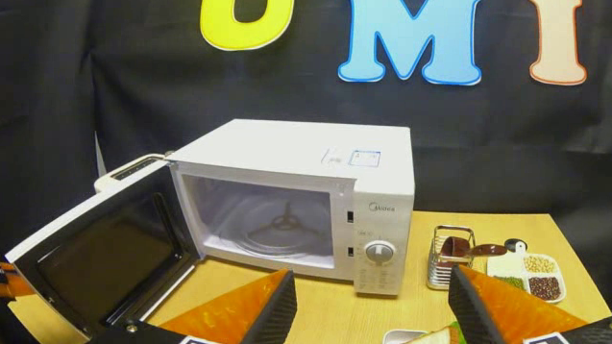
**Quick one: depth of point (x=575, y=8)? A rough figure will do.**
18 in.

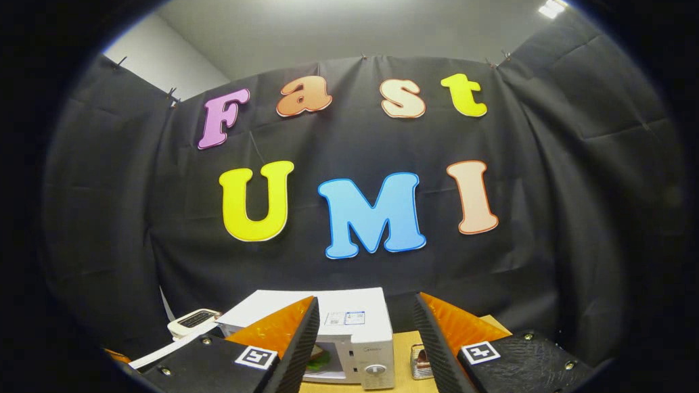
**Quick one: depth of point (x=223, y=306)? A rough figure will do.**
25 in.

